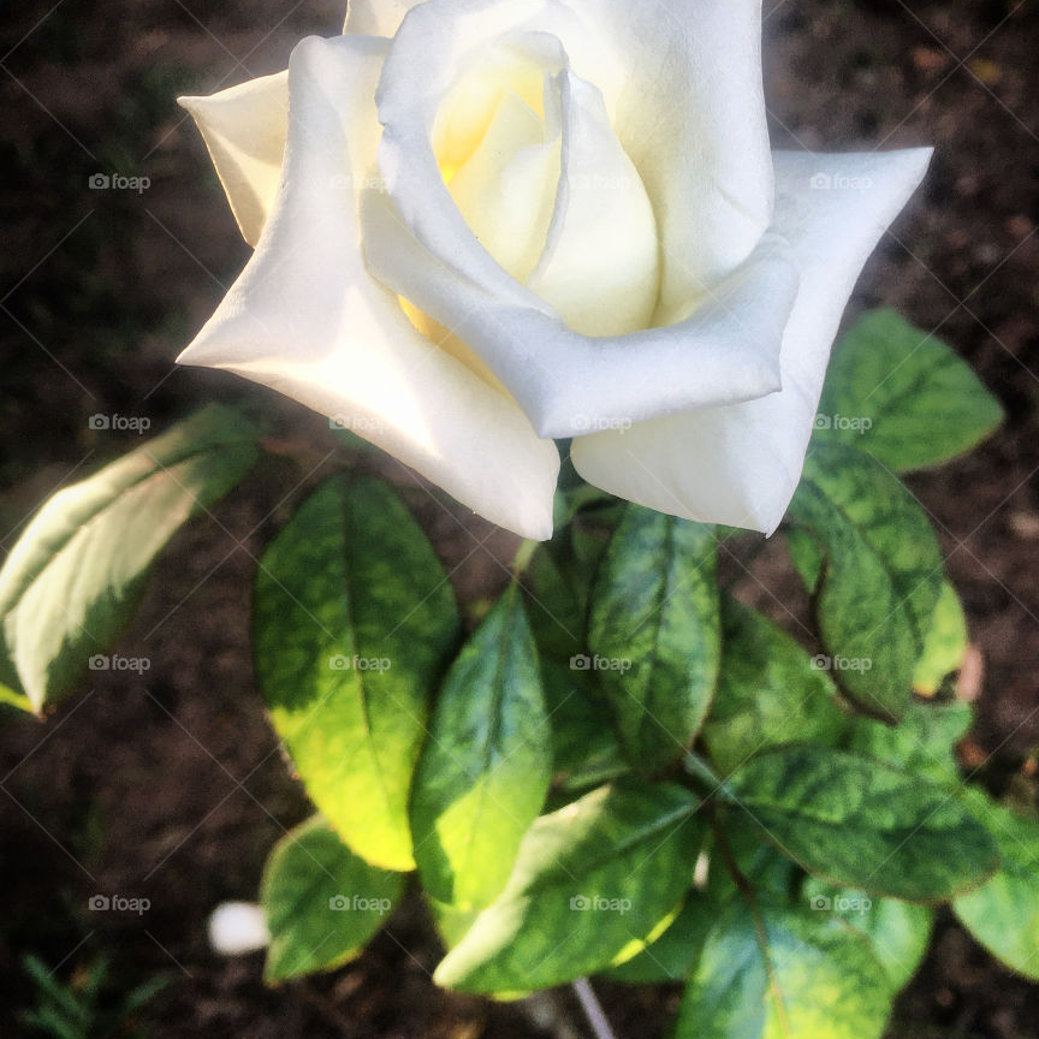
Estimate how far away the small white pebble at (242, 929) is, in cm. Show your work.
Opposite edges: (207, 929), (268, 929)
True span ≈ 2.0 cm
Apparent span = 268 - 207 = 61 px
Focal length ≈ 1290 px
Distance from the camera = focal length * true span / apparent span = 1290 * 2.0 / 61 = 42.3 cm
